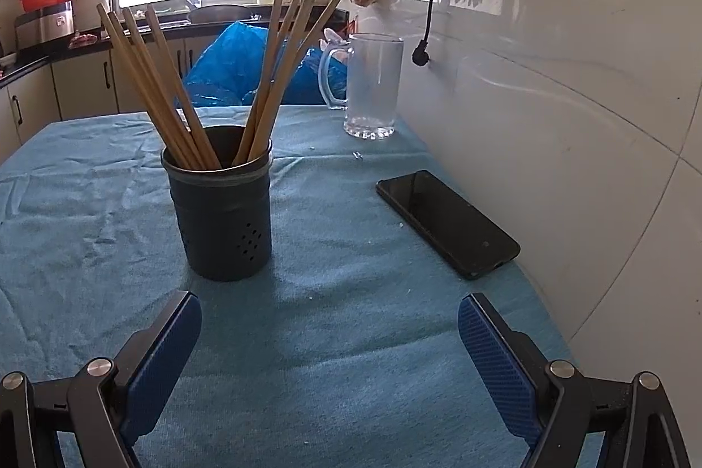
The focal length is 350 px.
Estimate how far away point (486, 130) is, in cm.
51.8
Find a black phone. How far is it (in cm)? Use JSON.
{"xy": [446, 223], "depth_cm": 33.0}
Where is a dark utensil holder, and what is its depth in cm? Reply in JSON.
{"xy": [223, 215], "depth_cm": 22.7}
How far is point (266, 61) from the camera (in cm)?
22.7
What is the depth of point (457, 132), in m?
0.610
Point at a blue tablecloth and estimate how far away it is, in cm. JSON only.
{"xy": [336, 373], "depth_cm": 20.1}
